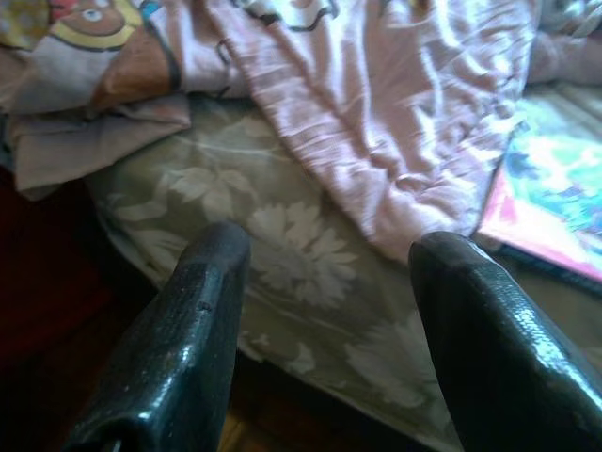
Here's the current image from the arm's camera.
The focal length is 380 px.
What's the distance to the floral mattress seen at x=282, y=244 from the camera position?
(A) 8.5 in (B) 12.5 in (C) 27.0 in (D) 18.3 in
B
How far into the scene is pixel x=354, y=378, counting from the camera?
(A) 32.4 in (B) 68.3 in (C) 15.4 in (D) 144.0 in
C
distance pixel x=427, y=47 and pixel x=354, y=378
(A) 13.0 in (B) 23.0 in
A
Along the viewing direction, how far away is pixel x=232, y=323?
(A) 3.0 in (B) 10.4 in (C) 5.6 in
A
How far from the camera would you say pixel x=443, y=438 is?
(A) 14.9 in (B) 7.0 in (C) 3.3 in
A
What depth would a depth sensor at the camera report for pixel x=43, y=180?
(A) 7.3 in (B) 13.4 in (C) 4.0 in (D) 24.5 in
B
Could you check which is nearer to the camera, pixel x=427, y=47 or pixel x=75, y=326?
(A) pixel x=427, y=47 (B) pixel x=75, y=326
A
